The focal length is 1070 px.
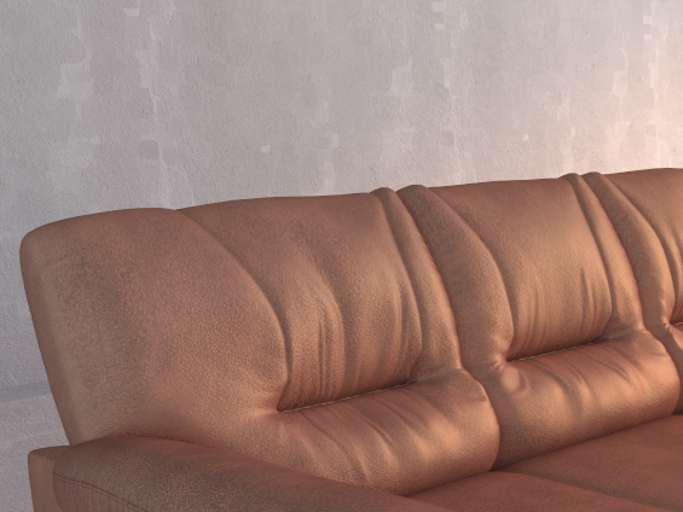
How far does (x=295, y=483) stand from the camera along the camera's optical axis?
1.22 meters

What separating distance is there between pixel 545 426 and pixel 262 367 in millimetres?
589

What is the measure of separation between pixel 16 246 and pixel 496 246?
1155mm

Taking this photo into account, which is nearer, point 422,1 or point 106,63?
point 106,63

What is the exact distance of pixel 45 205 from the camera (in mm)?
2586

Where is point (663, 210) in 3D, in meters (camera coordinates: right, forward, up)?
(0.74, 2.49, 0.10)

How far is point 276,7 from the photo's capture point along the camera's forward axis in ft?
9.79

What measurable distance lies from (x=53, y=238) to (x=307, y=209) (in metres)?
0.47

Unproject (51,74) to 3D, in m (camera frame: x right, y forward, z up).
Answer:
(-0.69, 2.59, 0.43)

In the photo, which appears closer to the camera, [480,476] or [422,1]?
[480,476]

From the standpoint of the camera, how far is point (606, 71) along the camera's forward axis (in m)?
3.87

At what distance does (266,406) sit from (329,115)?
152cm

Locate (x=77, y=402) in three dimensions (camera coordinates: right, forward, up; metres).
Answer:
(-0.40, 1.60, -0.22)

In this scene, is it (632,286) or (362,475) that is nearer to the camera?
(362,475)

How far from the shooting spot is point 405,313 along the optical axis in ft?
6.31

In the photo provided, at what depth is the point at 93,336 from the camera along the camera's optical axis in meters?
1.61

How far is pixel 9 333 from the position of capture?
99.8 inches

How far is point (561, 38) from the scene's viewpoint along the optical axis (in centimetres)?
372

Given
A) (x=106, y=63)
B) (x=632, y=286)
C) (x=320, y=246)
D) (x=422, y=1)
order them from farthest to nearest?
(x=422, y=1) → (x=106, y=63) → (x=632, y=286) → (x=320, y=246)

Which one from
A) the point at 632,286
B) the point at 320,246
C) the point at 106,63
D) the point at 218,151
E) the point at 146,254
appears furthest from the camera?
the point at 218,151

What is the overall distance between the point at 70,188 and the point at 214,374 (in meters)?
1.12

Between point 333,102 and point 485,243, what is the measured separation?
3.70 ft

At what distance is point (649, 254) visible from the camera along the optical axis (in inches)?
93.9
